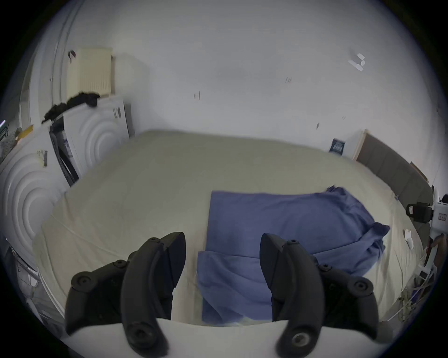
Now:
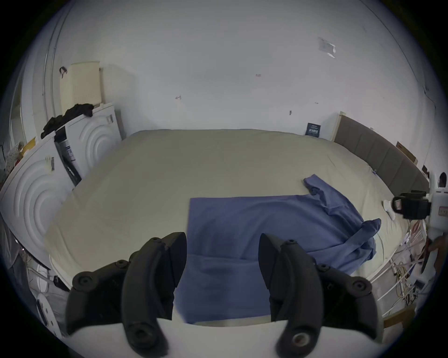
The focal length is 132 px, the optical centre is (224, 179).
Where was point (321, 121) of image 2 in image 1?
[345, 138]
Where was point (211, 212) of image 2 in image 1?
[247, 259]
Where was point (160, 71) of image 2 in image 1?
[179, 65]
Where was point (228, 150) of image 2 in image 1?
[256, 165]
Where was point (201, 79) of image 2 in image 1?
[225, 79]
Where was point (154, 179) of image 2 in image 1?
[163, 197]
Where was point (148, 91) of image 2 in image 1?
[164, 85]
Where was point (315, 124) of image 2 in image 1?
[340, 140]
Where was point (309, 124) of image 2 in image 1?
[334, 140]
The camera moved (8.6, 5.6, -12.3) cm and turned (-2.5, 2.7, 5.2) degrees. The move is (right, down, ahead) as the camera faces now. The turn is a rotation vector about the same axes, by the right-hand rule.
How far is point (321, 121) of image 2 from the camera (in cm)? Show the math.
Same point in image 1: (345, 138)
Lens distortion: too large to triangulate
Estimated depth ≈ 101.7 cm
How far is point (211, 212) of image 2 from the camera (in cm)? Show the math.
Same point in image 1: (247, 259)
Lens distortion: too large to triangulate
Estimated depth ≈ 37.2 cm
